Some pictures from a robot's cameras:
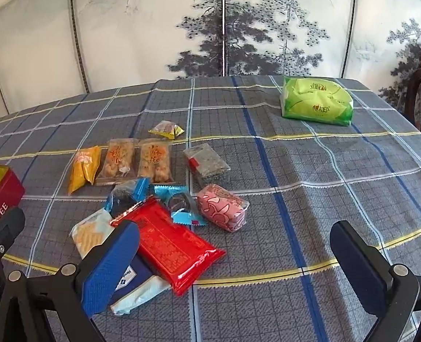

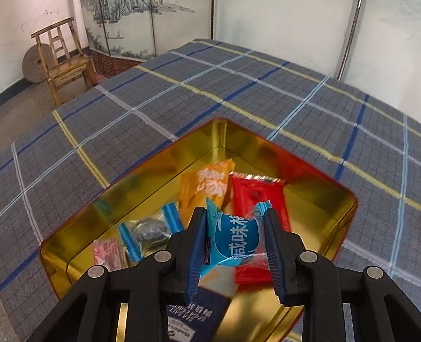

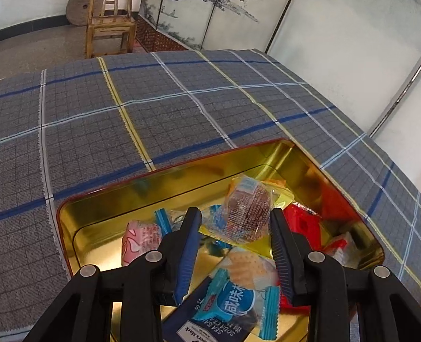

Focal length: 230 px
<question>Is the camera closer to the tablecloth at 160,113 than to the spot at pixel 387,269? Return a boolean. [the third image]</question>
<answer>false</answer>
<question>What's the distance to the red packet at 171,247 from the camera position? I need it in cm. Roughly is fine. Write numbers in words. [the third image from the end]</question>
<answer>twenty centimetres</answer>
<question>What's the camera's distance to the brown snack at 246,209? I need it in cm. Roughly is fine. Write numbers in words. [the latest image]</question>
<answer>thirteen centimetres</answer>
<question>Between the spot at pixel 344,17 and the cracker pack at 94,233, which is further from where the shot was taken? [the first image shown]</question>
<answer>the spot at pixel 344,17</answer>
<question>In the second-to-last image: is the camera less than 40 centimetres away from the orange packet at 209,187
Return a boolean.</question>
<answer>true</answer>
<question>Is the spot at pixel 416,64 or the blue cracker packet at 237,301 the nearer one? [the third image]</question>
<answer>the blue cracker packet at 237,301</answer>
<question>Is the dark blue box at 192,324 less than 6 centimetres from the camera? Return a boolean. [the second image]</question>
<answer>false</answer>
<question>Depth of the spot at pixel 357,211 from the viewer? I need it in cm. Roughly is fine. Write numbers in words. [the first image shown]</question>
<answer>twenty-three centimetres</answer>
